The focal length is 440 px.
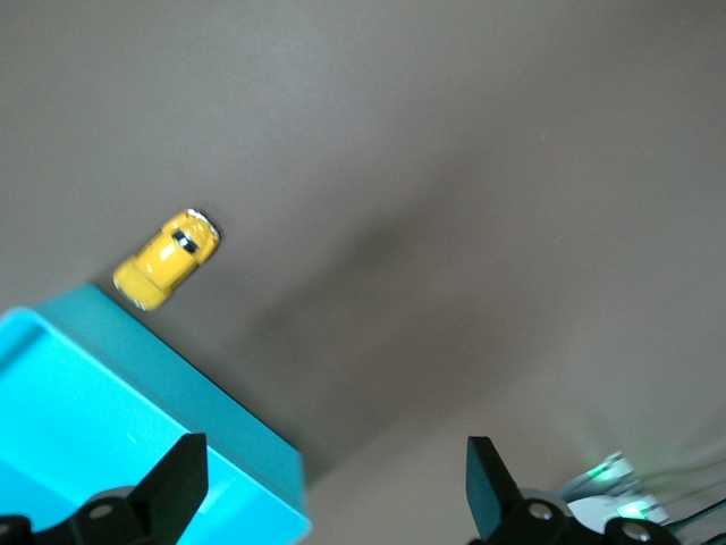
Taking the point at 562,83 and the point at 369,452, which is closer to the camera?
the point at 562,83

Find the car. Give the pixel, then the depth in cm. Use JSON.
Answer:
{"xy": [166, 259], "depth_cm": 39.9}

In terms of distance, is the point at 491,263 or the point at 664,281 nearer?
the point at 491,263

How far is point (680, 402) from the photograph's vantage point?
56.3 centimetres

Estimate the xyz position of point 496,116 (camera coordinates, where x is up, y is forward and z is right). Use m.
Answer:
(0.155, 0.422, 0.125)

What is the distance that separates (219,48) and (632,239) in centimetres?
45.9

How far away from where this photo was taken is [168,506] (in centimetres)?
12.1

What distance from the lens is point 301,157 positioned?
411 millimetres

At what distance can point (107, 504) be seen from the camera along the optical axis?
10.6 centimetres

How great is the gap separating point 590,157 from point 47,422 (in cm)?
63.8

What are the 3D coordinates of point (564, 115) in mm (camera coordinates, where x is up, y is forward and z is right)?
(159, 429, 194)

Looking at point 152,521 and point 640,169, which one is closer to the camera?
point 152,521

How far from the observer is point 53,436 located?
1.557 feet

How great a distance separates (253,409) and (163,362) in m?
0.116

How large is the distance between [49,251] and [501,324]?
0.466 meters

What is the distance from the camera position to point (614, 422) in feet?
1.839

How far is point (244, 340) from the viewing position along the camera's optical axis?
1.519 ft

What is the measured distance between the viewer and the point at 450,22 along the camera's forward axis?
0.391 metres
